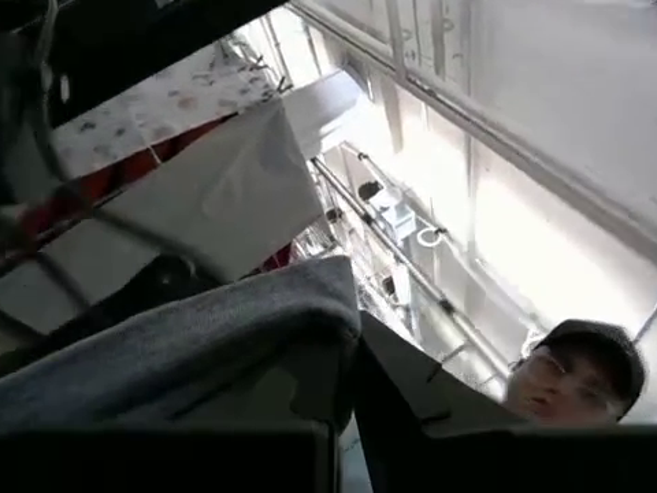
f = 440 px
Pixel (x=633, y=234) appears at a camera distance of 208.7 cm.
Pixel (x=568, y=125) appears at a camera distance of 241.4 cm.
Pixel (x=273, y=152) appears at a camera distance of 224.5 cm.
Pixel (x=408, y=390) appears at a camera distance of 6.6 cm.
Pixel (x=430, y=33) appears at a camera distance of 292.9 cm.
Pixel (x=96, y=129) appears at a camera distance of 206.1 cm.
